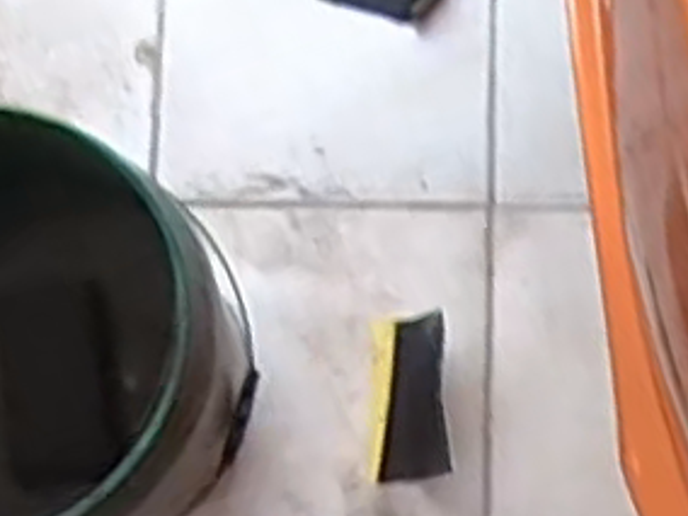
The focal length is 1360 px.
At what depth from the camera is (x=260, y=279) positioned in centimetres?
119.1

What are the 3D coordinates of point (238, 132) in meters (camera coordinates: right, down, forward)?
(-0.092, -0.111, 1.230)

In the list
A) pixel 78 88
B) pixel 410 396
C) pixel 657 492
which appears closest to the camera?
pixel 657 492

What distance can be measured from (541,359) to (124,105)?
432 mm

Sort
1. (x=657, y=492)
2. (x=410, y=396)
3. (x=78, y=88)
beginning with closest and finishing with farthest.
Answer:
(x=657, y=492)
(x=410, y=396)
(x=78, y=88)

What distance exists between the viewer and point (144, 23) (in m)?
1.26

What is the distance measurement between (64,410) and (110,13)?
1.361 ft

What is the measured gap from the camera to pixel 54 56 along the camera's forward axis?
1262 mm

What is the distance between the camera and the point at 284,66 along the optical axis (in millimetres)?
1238

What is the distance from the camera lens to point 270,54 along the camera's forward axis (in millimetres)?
1240

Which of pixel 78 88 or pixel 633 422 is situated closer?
pixel 633 422

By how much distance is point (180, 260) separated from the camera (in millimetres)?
883

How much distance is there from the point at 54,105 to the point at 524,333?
1.520 ft

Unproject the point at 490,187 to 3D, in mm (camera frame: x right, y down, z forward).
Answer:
(129, -61, 1186)

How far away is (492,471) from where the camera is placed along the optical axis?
3.731 ft

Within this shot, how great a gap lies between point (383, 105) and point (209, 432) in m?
0.34

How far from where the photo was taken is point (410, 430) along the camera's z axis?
1.13m

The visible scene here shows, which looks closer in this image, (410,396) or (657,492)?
(657,492)

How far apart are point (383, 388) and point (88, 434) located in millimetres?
257

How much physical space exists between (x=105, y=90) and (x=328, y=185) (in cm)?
21.7

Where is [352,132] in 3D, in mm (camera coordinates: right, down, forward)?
(9, -111, 1217)

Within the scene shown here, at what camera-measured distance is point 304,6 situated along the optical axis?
1239mm
